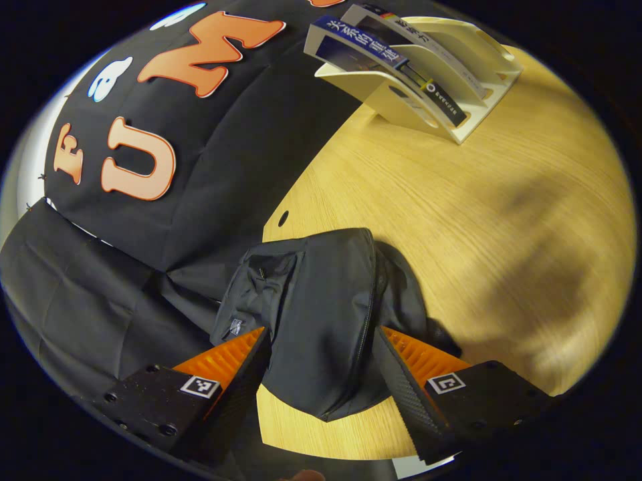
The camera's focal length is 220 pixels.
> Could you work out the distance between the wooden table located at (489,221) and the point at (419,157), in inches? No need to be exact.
The distance is about 7 in.
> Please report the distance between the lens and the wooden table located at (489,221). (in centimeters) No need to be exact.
17 cm.
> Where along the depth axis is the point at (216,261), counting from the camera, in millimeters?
Its depth is about 903 mm.
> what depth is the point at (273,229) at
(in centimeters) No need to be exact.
About 71 cm from the camera.
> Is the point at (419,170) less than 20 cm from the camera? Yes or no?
no
